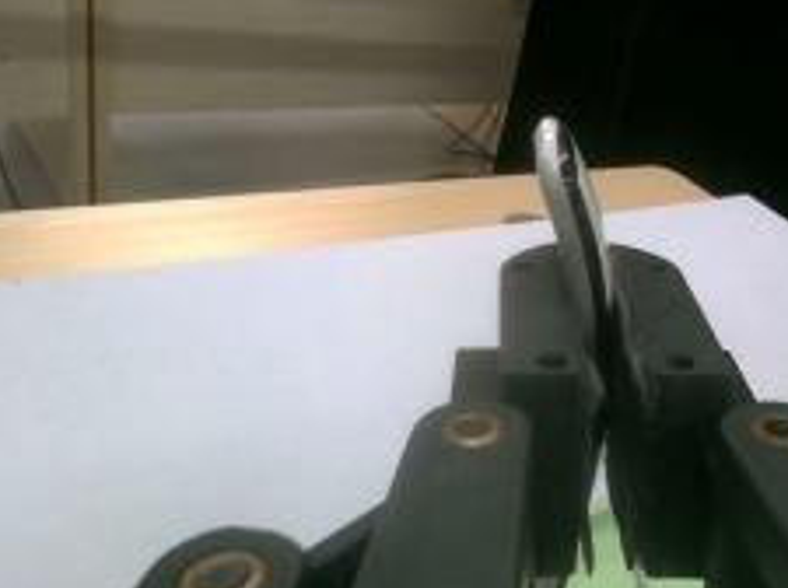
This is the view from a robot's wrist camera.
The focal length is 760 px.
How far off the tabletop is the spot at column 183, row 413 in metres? 0.000 m
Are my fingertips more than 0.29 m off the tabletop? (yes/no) no
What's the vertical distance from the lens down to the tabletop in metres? 0.257 m
